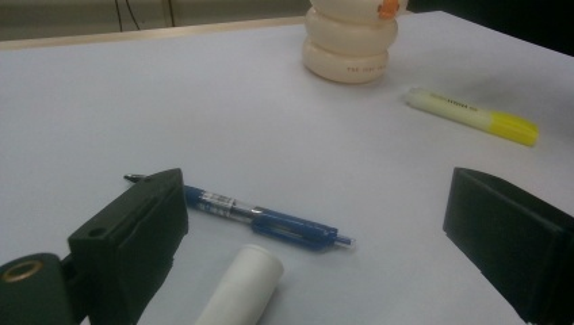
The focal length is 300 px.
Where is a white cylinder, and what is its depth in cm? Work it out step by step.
Pixel: (241, 287)
Edge pixels: (221, 281), (265, 307)
Span in the image = √((265 − 221)² + (307 − 281)²) = 51 px
Actual span ≈ 2.3 cm
Depth = focal length × actual span / span in the image = 300 × 2.3 / 51 = 13.5 cm
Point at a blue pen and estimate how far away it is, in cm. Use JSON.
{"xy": [264, 220], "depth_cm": 17.4}
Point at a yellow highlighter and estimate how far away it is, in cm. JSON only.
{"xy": [474, 117], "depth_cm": 28.2}
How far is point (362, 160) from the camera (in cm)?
23.6
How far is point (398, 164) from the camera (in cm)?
23.6
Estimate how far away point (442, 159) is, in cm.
24.6
